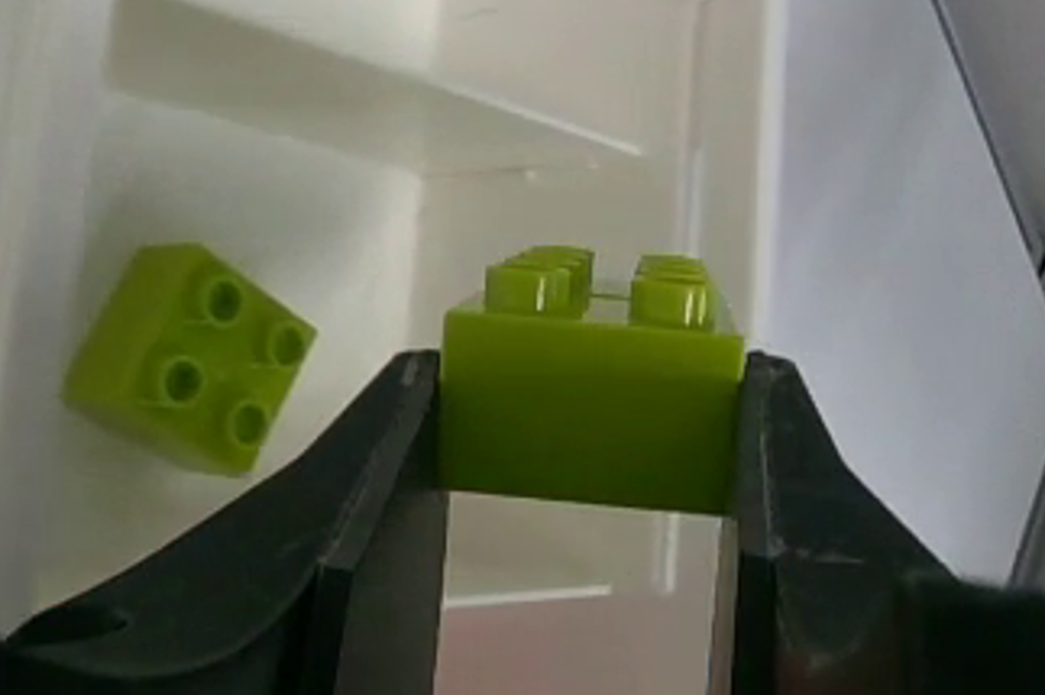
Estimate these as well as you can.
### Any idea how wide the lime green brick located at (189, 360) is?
about 3.6 cm

